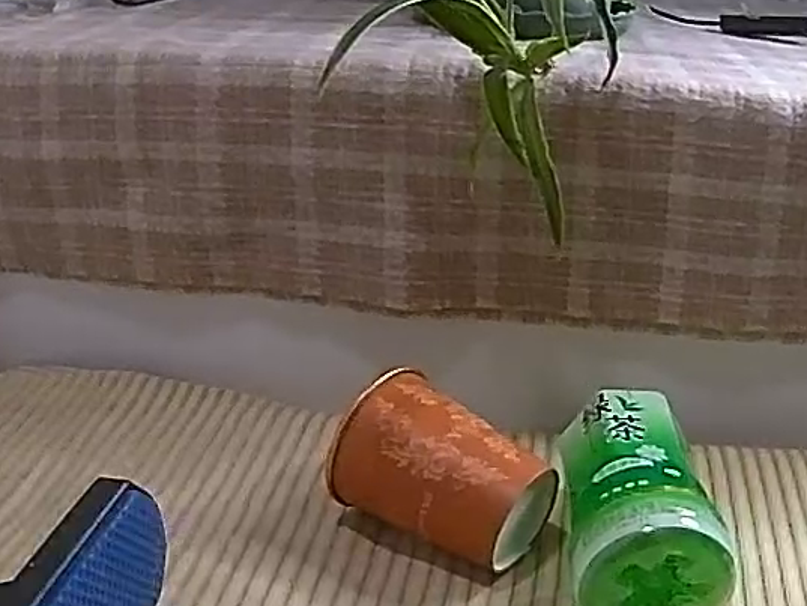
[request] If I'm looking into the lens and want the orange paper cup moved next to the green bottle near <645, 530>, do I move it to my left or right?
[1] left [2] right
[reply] 1
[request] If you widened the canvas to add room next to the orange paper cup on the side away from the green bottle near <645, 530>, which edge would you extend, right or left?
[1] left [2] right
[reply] 1
